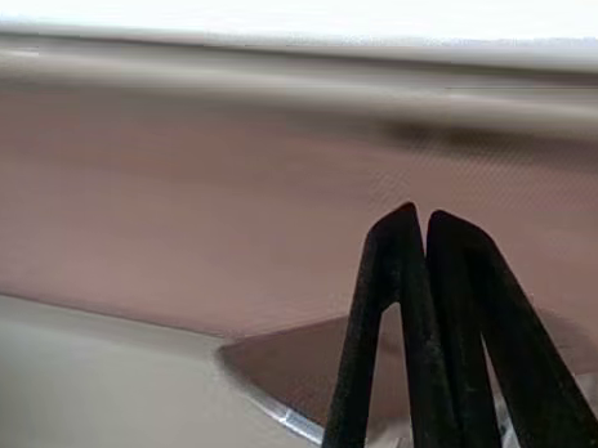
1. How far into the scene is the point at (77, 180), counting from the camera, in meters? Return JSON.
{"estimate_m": 0.289}
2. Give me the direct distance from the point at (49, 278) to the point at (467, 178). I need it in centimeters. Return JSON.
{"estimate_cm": 17.2}
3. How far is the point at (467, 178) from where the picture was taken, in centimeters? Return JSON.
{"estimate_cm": 22.9}
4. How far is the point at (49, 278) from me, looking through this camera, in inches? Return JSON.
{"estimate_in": 12.7}
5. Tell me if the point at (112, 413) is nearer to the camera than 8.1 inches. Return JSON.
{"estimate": false}
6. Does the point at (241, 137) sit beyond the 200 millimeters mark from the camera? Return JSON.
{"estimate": true}
